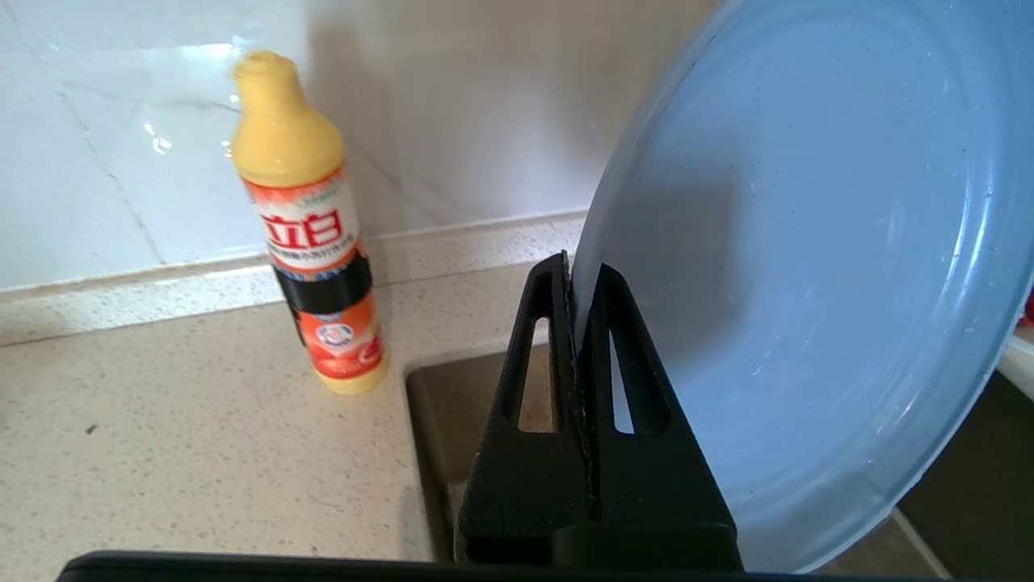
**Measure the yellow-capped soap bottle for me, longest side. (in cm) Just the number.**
23.8

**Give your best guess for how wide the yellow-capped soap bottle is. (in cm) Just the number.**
5.8

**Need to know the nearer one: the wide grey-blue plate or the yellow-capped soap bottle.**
wide grey-blue plate

